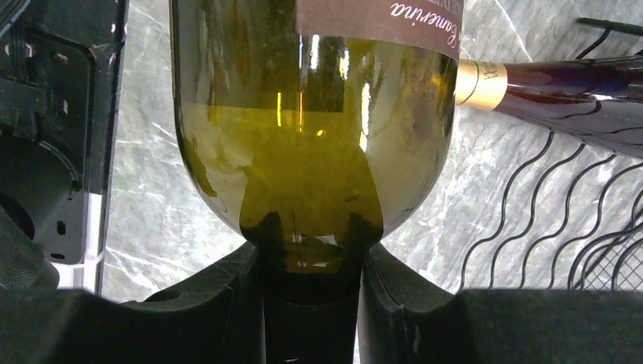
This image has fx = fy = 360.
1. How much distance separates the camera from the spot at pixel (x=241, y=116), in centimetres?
roughly 7.0 cm
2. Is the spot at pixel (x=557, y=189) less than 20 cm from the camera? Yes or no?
no
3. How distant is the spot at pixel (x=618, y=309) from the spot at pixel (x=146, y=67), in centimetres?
roughly 27.0 cm
